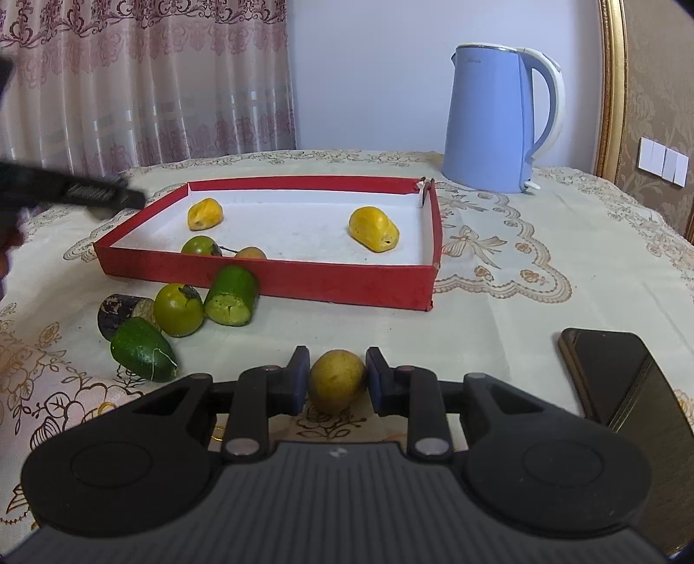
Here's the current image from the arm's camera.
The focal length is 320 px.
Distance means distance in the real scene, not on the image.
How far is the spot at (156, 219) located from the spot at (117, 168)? Around 80.2 cm.
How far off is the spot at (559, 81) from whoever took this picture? Around 30.7 cm.
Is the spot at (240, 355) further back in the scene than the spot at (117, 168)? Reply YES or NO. NO.
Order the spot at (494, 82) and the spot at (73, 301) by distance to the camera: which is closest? The spot at (73, 301).
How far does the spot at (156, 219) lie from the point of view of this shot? Around 34.8 cm.
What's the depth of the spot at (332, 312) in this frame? Around 21.7 cm.
